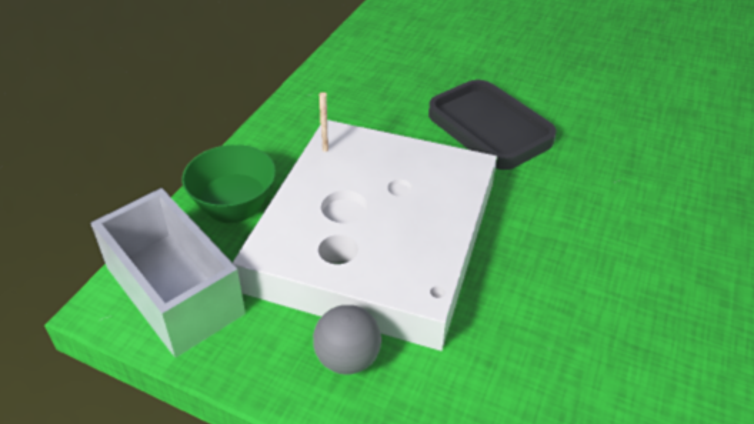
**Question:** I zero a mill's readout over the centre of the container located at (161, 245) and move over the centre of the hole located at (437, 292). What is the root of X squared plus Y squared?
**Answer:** 17.2 cm

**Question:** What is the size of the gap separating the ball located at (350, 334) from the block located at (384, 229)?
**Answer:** 0.4 cm

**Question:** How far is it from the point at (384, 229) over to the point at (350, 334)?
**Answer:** 9.3 cm

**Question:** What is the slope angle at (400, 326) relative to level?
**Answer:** 90°

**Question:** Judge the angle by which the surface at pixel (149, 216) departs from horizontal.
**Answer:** 90°

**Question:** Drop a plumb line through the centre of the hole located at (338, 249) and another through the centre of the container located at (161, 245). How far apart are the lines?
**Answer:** 10.9 cm

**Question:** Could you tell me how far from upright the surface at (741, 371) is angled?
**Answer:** 90°

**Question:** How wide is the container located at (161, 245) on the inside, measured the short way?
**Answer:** 4.1 cm

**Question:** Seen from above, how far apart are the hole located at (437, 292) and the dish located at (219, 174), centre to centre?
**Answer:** 17.8 cm

